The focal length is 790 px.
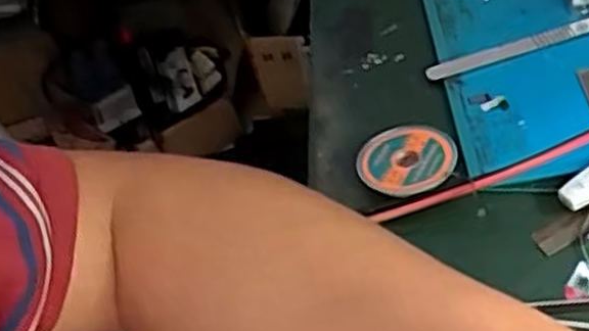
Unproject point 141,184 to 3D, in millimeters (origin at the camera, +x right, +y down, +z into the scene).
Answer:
(-60, 7, 325)

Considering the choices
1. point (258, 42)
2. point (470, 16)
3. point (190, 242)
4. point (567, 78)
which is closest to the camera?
point (190, 242)

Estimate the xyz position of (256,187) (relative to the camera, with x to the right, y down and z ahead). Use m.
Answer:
(-0.014, 0.008, 0.310)

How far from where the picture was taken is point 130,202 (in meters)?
0.320

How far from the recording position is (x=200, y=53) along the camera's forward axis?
1390 millimetres

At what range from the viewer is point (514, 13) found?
16.58 inches

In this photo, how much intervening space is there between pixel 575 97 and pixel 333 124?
0.405 feet

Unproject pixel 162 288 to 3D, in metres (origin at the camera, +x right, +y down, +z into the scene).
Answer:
(-0.048, 0.045, 0.301)

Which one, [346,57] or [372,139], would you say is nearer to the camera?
[372,139]

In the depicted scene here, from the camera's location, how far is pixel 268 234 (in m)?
0.288

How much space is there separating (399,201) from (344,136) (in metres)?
0.055

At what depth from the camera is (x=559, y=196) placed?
335mm

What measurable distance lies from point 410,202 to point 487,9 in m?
0.144

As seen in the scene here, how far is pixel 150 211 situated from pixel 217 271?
0.138ft

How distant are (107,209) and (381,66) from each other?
0.553 feet

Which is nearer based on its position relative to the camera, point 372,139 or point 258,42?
point 372,139

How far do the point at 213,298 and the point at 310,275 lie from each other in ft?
0.126

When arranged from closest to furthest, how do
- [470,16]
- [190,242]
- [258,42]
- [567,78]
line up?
[190,242], [567,78], [470,16], [258,42]

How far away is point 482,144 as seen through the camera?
14.76 inches

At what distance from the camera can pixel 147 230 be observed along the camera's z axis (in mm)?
310

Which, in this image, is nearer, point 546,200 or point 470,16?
point 546,200

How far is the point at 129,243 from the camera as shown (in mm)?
310

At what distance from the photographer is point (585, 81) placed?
388mm
